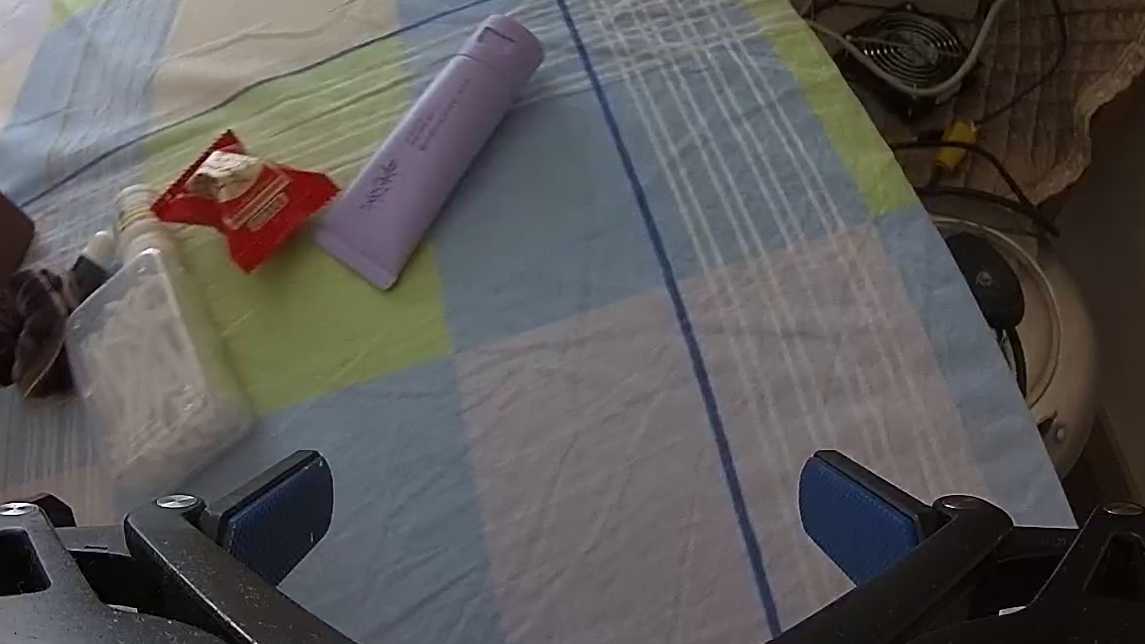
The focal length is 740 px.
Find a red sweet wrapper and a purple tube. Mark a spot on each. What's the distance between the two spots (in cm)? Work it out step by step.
Red sweet wrapper: at (238, 194), depth: about 27.0 cm
Purple tube: at (381, 216), depth: about 27.0 cm
Offset across the image: about 6.0 cm
Depth offset = 27.0 - 27.0 = 0.0 cm
Straight-line distance = sqrt(offset across the image^2 + depth offset^2) = sqrt(6.0^2 + 0.0^2) = 6.0 cm
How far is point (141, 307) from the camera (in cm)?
25.4
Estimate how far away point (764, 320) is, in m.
0.230
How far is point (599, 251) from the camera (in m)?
0.255
